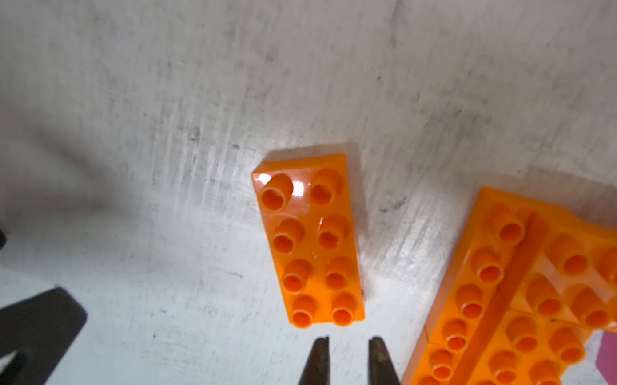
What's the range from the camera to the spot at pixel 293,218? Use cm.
10 centimetres
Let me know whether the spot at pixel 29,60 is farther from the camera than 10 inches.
no
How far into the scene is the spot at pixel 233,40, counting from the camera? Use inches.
4 inches
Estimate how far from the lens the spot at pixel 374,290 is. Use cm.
12 centimetres
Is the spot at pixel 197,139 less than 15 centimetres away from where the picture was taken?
yes
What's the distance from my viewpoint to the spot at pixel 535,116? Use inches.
4 inches
